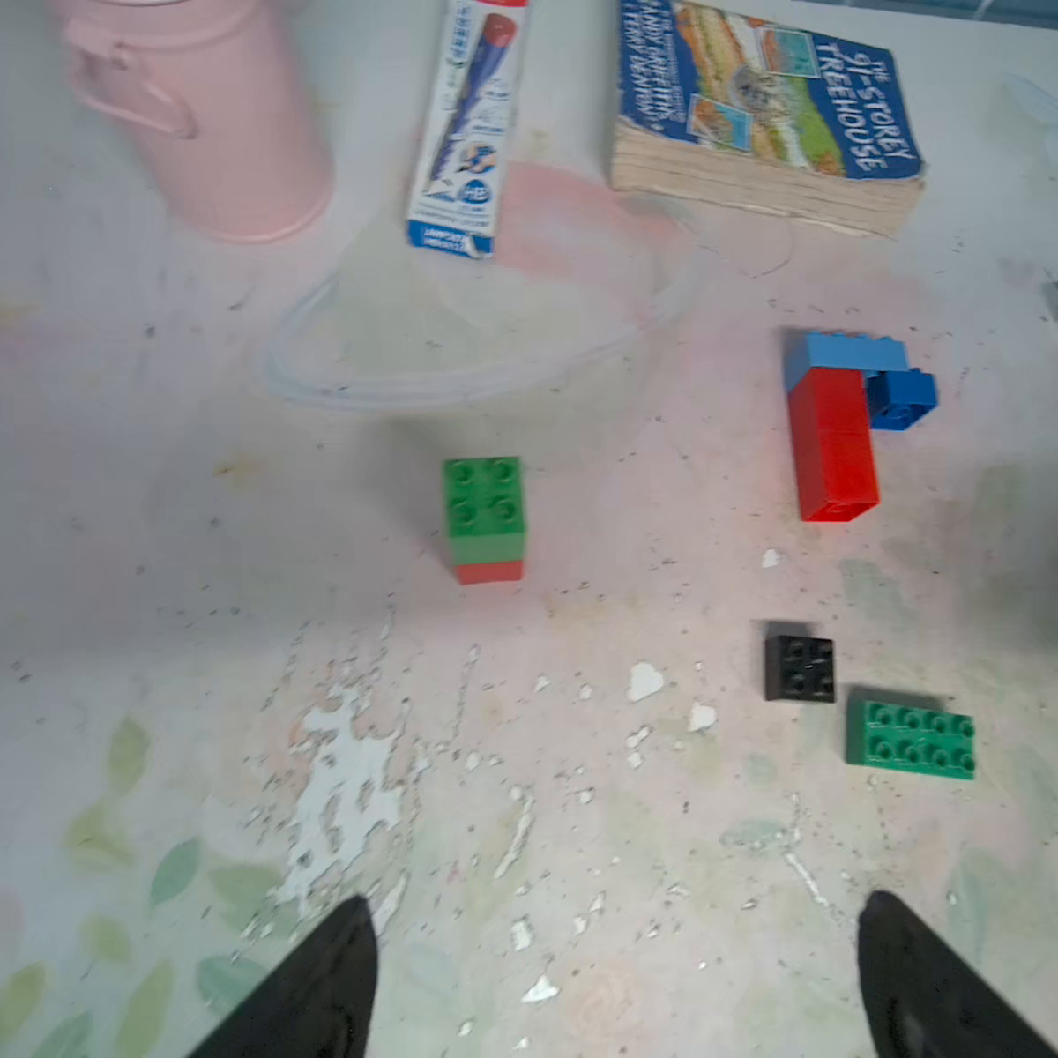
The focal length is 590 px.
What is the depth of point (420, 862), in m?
0.28
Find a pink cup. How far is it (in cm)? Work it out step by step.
Location: (186, 68)
Endpoints: (127, 132), (300, 74)
Span in the image = √((300 - 127)² + (132 - 74)²) = 182 px
True span ≈ 8.2 cm
Distance from the camera = focal length × true span / span in the image = 590 × 8.2 / 182 = 26.6 cm
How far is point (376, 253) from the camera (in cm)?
34.1
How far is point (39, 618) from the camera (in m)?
0.27
